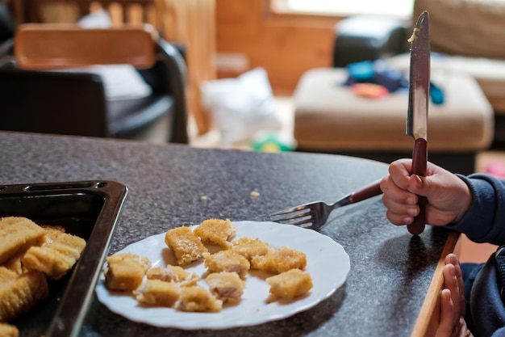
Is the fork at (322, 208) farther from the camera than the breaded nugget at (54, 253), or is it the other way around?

the fork

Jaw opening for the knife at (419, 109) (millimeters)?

18 mm

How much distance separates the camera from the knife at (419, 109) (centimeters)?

100.6 cm

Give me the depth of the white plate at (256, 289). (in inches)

36.6 in

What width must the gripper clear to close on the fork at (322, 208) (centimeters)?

2.4 cm

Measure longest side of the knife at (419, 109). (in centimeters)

22.0 cm

